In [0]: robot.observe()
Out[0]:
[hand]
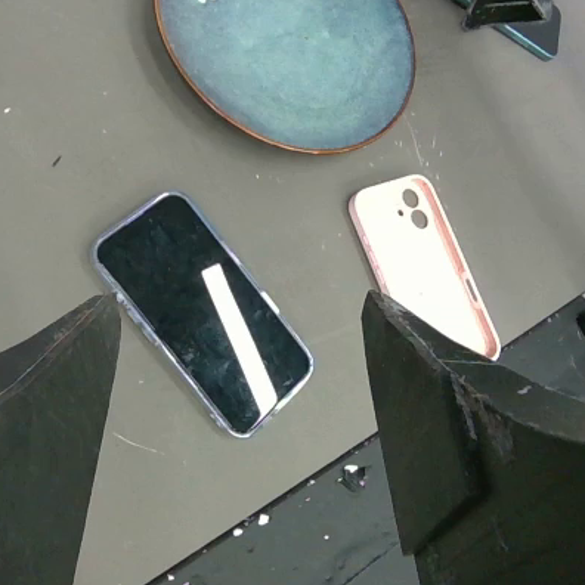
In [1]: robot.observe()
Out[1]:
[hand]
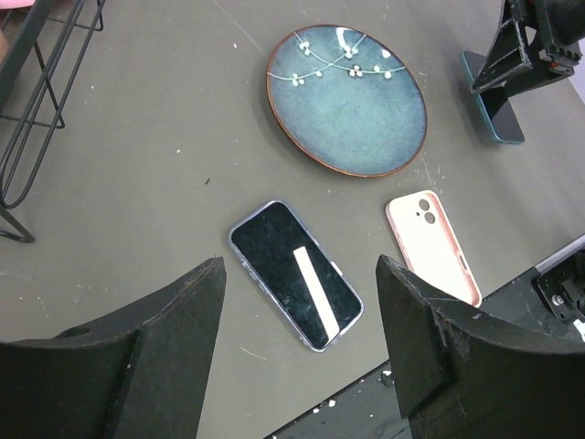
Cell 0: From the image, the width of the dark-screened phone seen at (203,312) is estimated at 7.3 cm.
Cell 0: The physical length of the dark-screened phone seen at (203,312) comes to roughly 14.9 cm.
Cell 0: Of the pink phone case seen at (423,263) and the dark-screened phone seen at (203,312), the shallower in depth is the dark-screened phone.
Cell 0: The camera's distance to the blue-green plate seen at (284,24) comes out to 44.0 cm.
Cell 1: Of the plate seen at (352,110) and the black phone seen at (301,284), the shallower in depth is the black phone.
